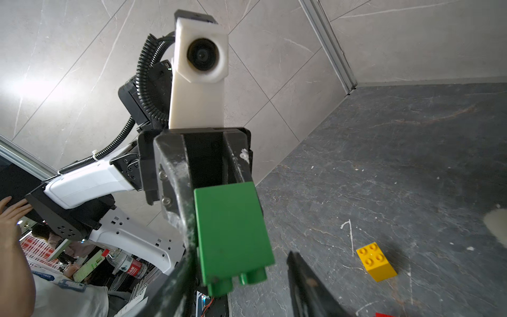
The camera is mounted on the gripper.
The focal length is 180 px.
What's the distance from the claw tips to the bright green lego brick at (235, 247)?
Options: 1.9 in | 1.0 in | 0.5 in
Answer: 1.0 in
